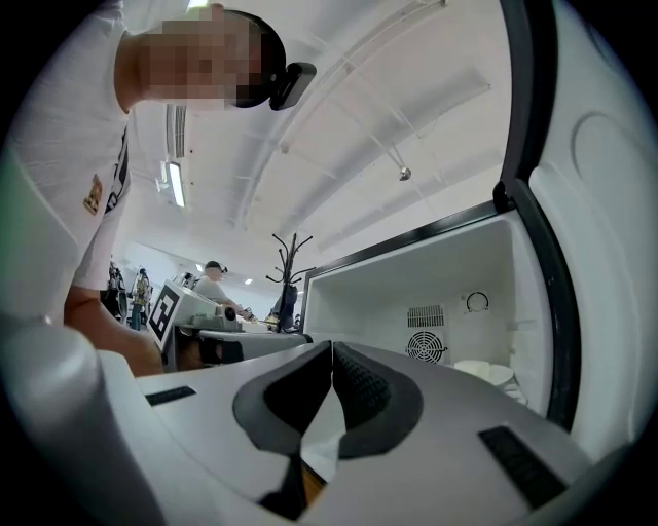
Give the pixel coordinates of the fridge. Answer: (411, 272)
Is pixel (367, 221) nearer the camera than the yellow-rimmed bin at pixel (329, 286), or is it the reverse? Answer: Not in frame
